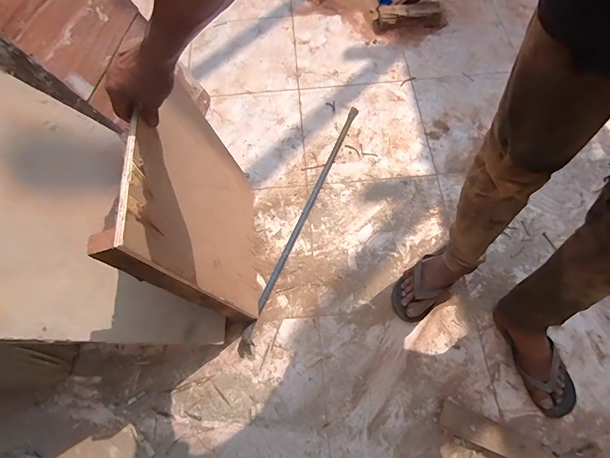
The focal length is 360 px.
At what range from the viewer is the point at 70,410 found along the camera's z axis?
832mm

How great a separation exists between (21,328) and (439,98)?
4.149 feet

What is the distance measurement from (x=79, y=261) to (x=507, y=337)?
2.941ft

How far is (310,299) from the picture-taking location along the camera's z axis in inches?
37.17

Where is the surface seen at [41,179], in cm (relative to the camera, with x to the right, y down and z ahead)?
(-42.7, -8.1, 58.8)

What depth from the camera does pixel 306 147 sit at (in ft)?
3.82

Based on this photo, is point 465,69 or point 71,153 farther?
point 465,69

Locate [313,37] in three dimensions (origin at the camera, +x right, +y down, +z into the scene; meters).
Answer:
(0.033, -0.734, 1.382)

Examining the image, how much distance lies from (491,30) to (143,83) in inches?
54.19

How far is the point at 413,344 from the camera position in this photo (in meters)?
0.88

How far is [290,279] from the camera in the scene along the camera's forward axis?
0.97m

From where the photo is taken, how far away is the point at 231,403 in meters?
0.84

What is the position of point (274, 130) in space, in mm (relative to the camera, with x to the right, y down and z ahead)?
(-99, -325, 1194)

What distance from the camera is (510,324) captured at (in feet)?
2.59

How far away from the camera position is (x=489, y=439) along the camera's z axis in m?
0.77

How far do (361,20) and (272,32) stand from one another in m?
0.35

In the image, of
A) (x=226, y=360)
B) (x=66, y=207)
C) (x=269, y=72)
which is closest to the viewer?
(x=66, y=207)

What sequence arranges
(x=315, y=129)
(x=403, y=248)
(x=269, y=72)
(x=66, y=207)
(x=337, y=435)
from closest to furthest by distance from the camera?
1. (x=66, y=207)
2. (x=337, y=435)
3. (x=403, y=248)
4. (x=315, y=129)
5. (x=269, y=72)

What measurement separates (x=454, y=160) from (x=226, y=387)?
922mm

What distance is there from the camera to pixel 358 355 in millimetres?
875

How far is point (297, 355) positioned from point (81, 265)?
0.52 metres

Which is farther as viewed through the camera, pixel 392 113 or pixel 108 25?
pixel 392 113
